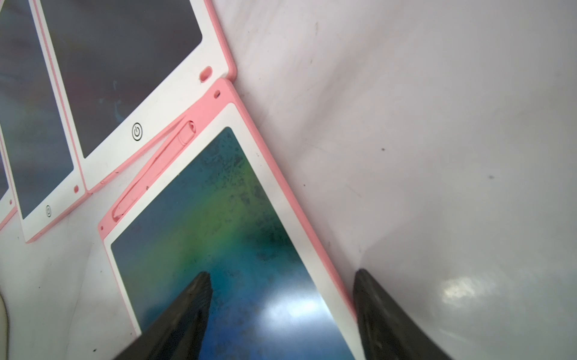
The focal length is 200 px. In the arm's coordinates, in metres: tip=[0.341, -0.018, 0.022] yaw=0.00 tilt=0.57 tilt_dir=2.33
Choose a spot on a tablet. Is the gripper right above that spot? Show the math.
Tablet: pixel (207, 211)
Spot straight below the gripper: (292, 274)
Gap right in the picture ~ -0.059 m
Gap up in the picture ~ 0.025 m
Picture right, in the arm's axes = (cos(yaw), sin(yaw)) = (cos(0.00), sin(0.00)) = (1.000, 0.000)
Picture up, in the arm's axes = (-sin(yaw), cos(yaw)) = (0.000, 1.000)
Move = gap right * picture right + gap up * picture up = -0.059 * (1.000, 0.000) + 0.025 * (0.000, 1.000) = (-0.059, 0.025) m
Goal = tip + move = (0.341, -0.018) + (-0.059, 0.025) = (0.282, 0.007) m
Length of the move = sqrt((-0.059)**2 + 0.025**2) = 0.064 m
Lined up (within 0.02 m)? 0.064 >= 0.02, so no
